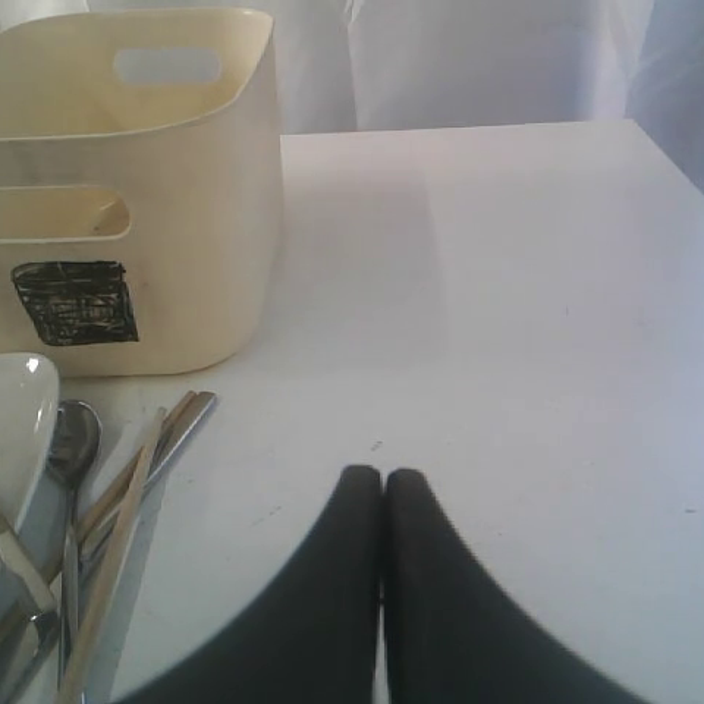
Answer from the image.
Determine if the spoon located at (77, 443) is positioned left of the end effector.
Yes

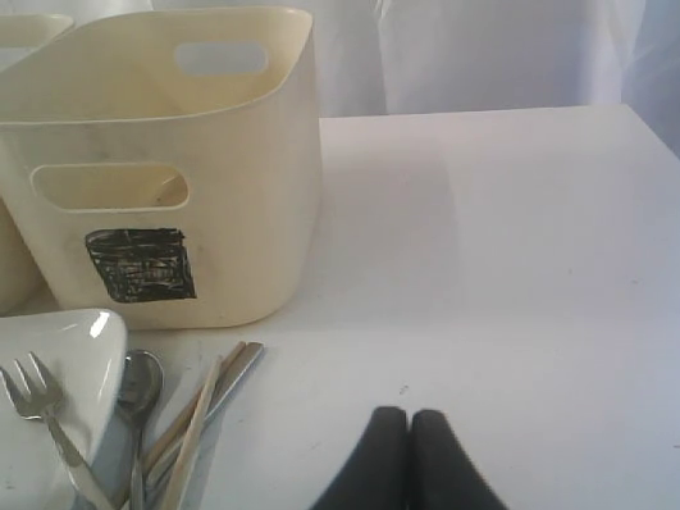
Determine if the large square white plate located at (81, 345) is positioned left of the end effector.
Yes

